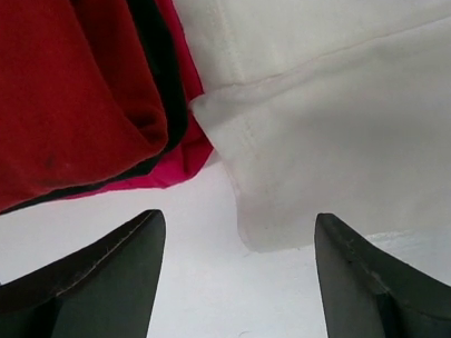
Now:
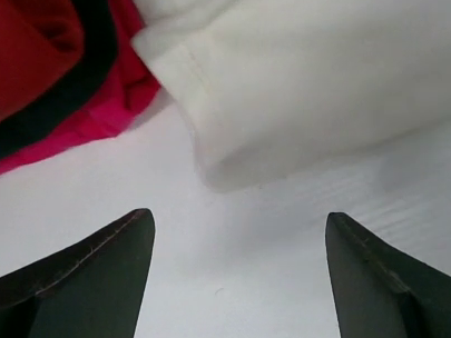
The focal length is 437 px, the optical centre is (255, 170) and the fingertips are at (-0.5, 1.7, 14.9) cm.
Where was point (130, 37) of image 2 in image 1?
[191, 100]
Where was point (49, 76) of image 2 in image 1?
[133, 160]
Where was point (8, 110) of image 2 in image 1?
[83, 182]
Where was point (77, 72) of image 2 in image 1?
[157, 156]
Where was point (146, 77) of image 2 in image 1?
[201, 139]
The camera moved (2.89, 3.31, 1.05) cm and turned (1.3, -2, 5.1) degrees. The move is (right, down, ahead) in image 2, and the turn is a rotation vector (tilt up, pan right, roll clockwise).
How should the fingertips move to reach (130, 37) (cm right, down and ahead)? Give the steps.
Same point in image 1: (191, 100)
Lens distortion: small
With the camera's turn undone = (191, 100) rotated by (-1.3, 2, -5.1) degrees = (201, 116)
Parallax in y = 116 - 37 = 79 px
Pixels from centre = 116 - 170 = -54 px
Depth = (focal length × move down - pixels from centre × move ahead) / parallax = (437 × 3.31 - (-54) × 1.05) / 79 = (1446.47 - (-56.7)) / 79 = 1503.17 / 79 = 19.0 cm
Right of the camera = (x - centre x) × depth / focal length = (130 - 255) × 19.0 / 437 = -5.4 cm
Down from the camera = (y - centre y) × depth / focal length = (37 - 170) × 19.0 / 437 = -5.8 cm
From the fingertips = (right, down, depth) - fingertips = (-5.4, -5.8, 19.0) - (-0.5, 1.7, 14.9) = (-4.9, -7.5, 4.1) cm
Between the fingers? no
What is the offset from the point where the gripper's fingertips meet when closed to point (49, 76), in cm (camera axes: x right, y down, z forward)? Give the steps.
Same point in image 1: (133, 160)
Lens distortion: small
With the camera's turn undone = (133, 160) rotated by (-1.3, 2, -5.1) degrees = (149, 180)
Parallax in y = 180 - 76 = 104 px
Pixels from centre = 180 - 170 = 10 px
Depth = (focal length × move down - pixels from centre × move ahead) / parallax = (437 × 3.31 - 10 × 1.05) / 104 = (1446.47 - 10.5) / 104 = 1435.97 / 104 = 13.8 cm
Right of the camera = (x - centre x) × depth / focal length = (49 - 255) × 13.8 / 437 = -6.5 cm
Down from the camera = (y - centre y) × depth / focal length = (76 - 170) × 13.8 / 437 = -3.0 cm
From the fingertips = (right, down, depth) - fingertips = (-6.5, -3.0, 13.8) - (-0.5, 1.7, 14.9) = (-6.0, -4.7, -1.1) cm
Between the fingers? no
